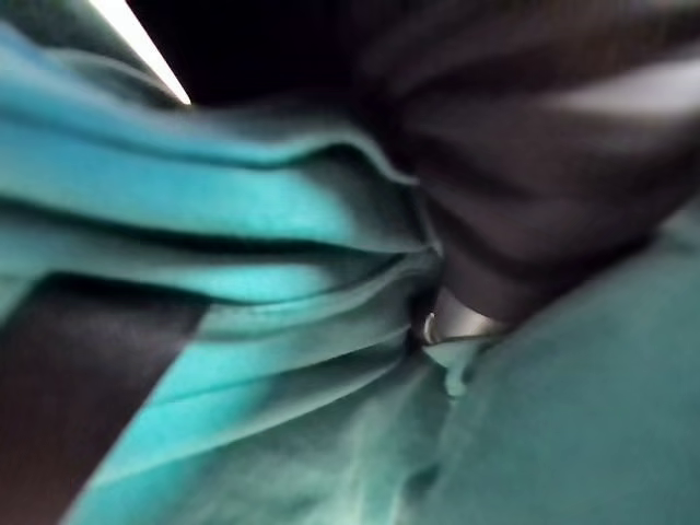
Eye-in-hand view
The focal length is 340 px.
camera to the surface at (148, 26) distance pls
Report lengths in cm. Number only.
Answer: 6.4
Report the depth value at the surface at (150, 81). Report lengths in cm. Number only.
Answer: 6.1
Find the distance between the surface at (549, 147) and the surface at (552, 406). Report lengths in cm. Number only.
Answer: 4.4
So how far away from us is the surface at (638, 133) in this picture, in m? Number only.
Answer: 0.046
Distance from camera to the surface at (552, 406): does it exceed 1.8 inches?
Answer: yes
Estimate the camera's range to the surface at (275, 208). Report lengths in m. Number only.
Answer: 0.062
